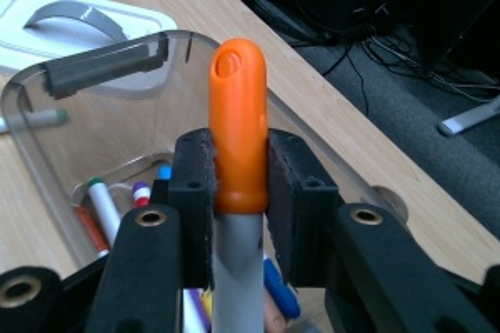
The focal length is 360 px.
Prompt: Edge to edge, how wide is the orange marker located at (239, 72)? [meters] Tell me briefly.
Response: Roughly 0.018 m.

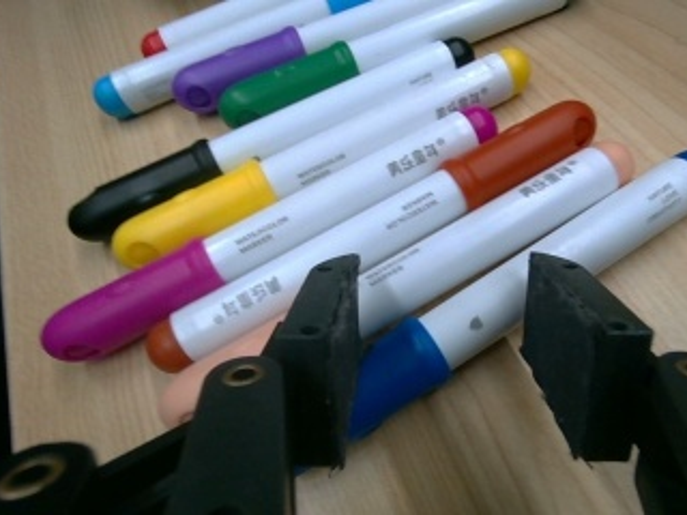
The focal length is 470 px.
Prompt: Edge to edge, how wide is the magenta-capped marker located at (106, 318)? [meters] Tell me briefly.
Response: Roughly 0.016 m.

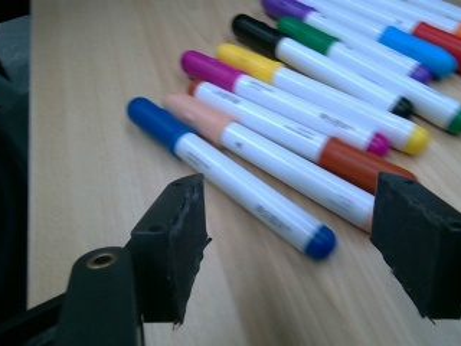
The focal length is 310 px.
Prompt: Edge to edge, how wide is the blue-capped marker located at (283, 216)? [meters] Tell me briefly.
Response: Roughly 0.013 m.

